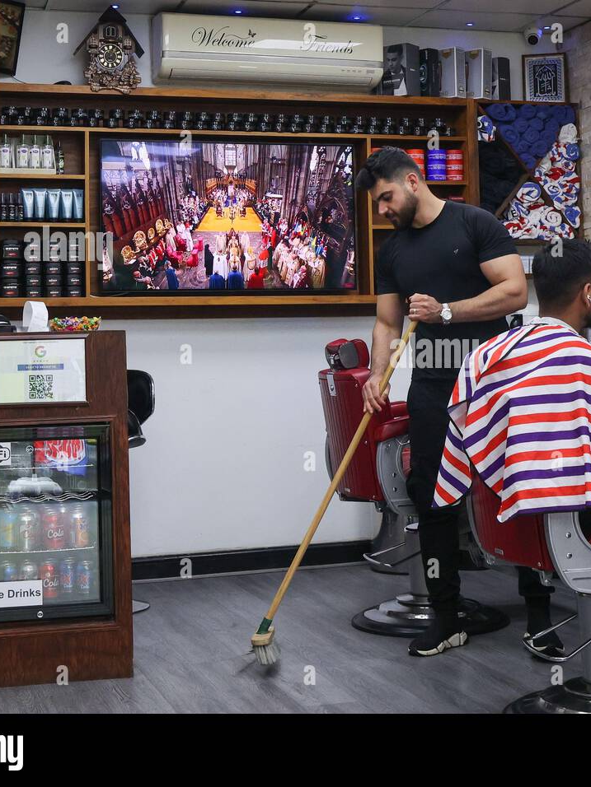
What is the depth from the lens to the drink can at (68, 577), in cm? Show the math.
Opposite edges: (67, 557), (67, 593)
Real span across the view ~ 11.3 cm
Apparent span = 593 - 557 = 36 px
Focal length ~ 1090 px
Depth = focal length * real span / apparent span = 1090 * 11.3 / 36 = 342.1 cm
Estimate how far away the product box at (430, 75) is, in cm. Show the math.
Opposite edges: (429, 47), (430, 96)
Real span across the view ~ 24.3 cm
Apparent span = sqrt((430 - 429)**2 + (96 - 47)**2) = 49 px
Depth = focal length * real span / apparent span = 1090 * 24.3 / 49 = 540.6 cm
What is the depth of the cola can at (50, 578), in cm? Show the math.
Opposite edges: (47, 560), (51, 600)
Real span across the view ~ 12.4 cm
Apparent span = sqrt((51 - 47)**2 + (600 - 560)**2) = 40 px
Depth = focal length * real span / apparent span = 1090 * 12.4 / 40 = 337.9 cm
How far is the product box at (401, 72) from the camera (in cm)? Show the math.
Opposite edges: (399, 43), (399, 96)
Real span across the view ~ 25.9 cm
Apparent span = 96 - 43 = 53 px
Depth = focal length * real span / apparent span = 1090 * 25.9 / 53 = 532.7 cm
